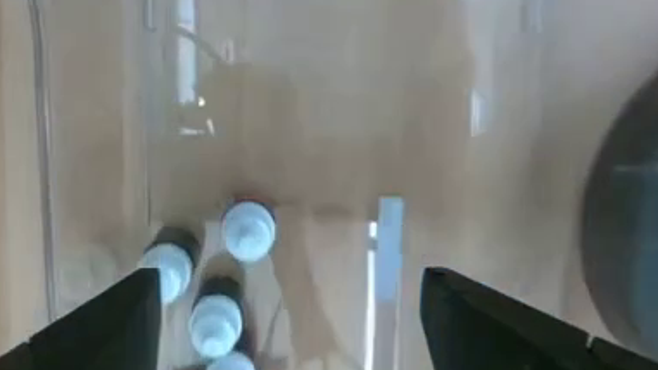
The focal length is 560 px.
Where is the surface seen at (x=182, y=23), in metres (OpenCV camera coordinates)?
(-0.053, -0.058, 0.200)

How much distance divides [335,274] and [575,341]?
14.3 centimetres

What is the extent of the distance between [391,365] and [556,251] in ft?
0.259

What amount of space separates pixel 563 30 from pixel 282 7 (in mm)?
104

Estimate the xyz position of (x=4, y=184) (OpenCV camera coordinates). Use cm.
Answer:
(-12.3, -0.1, 19.8)

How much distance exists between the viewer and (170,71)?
0.202 m

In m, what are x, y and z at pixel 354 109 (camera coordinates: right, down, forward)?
(0.009, -0.028, 0.214)

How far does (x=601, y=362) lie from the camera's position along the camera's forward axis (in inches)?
2.99

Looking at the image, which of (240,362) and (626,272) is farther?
(626,272)

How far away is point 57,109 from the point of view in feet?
0.648

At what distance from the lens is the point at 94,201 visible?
204mm

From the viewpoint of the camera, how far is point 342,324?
0.225m

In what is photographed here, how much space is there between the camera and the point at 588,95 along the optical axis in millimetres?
226

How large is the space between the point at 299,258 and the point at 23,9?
137 mm

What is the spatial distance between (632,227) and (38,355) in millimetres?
222

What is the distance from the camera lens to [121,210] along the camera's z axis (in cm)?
20.6

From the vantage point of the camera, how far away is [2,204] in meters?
0.199

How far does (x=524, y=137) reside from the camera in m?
0.225

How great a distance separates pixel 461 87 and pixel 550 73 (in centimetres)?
3.3
